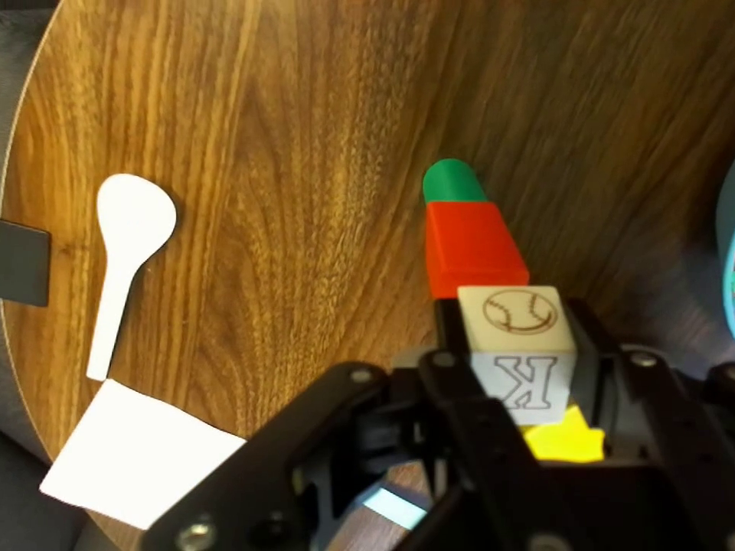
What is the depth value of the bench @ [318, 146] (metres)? 0.285 metres
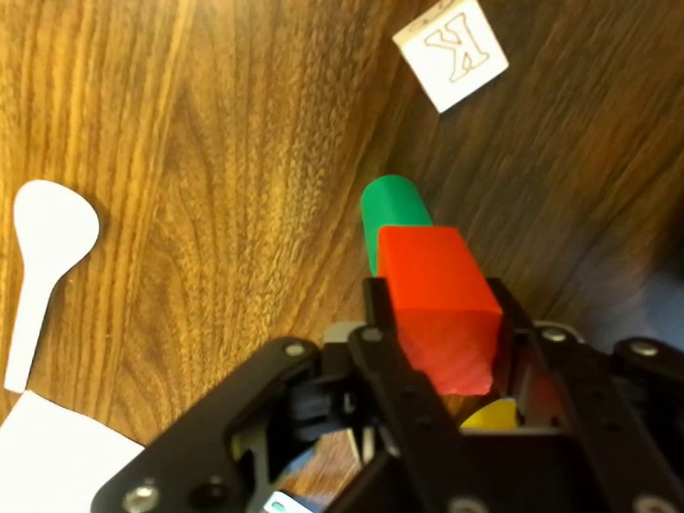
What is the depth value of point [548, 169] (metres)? 0.247 metres
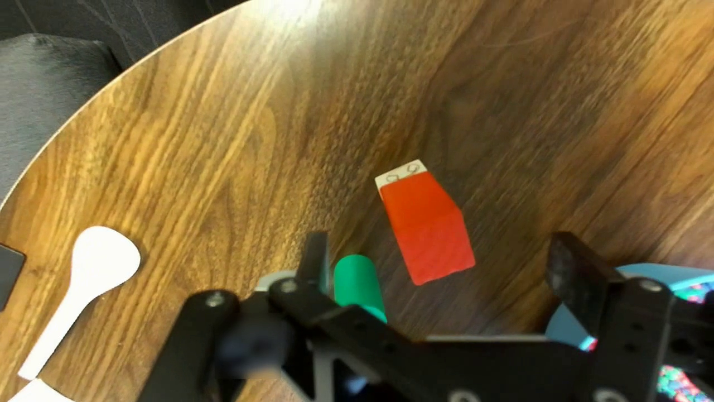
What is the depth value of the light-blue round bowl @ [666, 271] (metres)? 0.257 metres
